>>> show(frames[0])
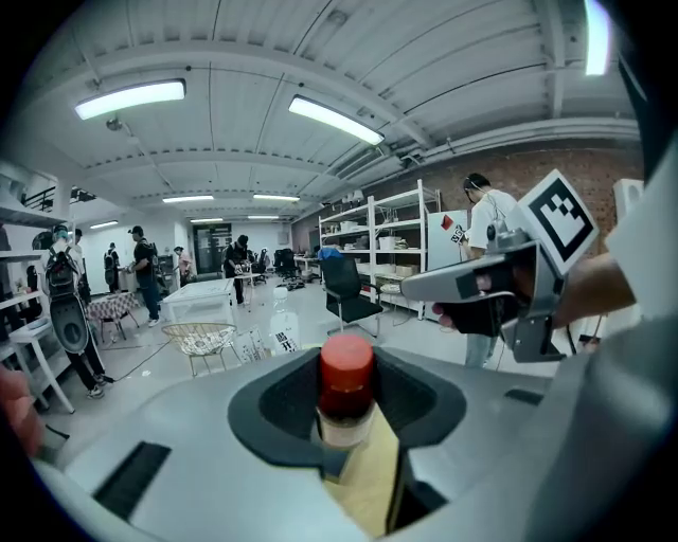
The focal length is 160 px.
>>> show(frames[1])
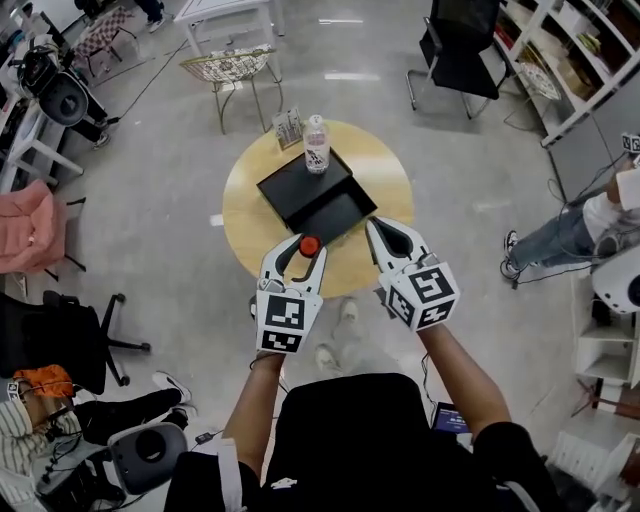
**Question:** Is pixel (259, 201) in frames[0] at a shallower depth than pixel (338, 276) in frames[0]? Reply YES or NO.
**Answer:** NO

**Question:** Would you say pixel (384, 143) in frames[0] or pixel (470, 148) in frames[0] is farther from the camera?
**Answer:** pixel (384, 143) in frames[0]

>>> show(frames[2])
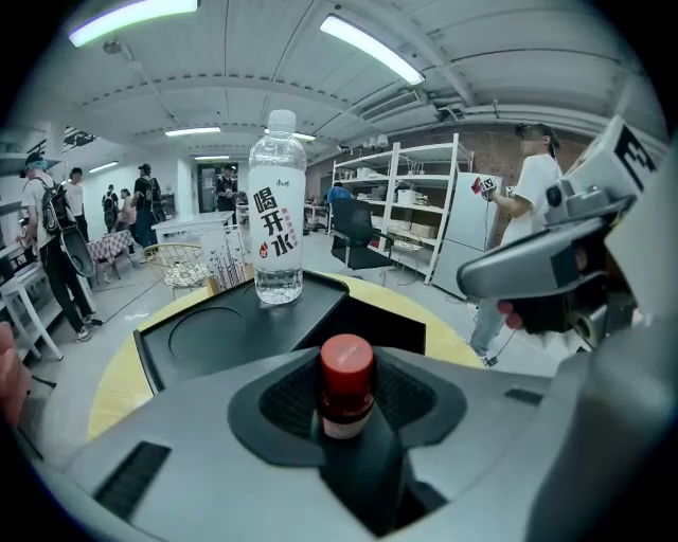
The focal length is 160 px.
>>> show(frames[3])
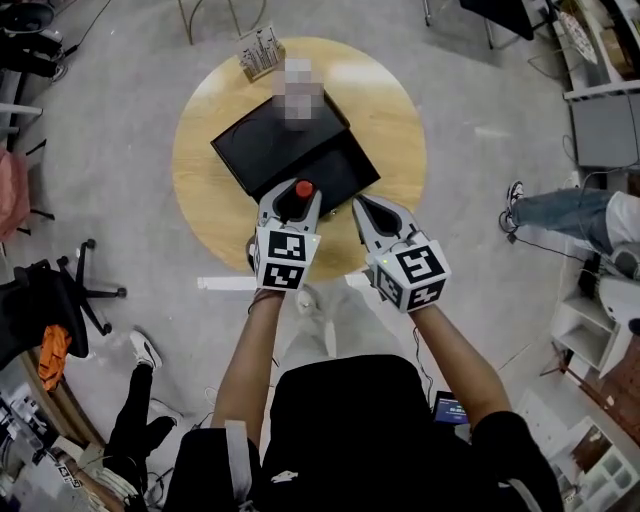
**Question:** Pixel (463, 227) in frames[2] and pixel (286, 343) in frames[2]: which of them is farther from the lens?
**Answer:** pixel (463, 227) in frames[2]

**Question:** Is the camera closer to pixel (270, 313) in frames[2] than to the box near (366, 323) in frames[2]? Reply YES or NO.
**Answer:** YES

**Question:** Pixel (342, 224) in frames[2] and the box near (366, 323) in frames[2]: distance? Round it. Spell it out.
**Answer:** one hundred fifty-three centimetres

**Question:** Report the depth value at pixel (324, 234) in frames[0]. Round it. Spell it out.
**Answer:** four hundred twenty-seven centimetres

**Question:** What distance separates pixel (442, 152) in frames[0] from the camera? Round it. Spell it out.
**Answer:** one hundred ninety-three centimetres

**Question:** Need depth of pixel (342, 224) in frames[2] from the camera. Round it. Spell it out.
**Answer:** one hundred sixty-five centimetres

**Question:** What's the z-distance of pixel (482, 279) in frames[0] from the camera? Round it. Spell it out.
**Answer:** eleven centimetres

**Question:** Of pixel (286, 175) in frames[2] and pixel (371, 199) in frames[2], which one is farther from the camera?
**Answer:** pixel (371, 199) in frames[2]

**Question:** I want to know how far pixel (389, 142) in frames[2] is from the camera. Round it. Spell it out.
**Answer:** two hundred ninety-two centimetres

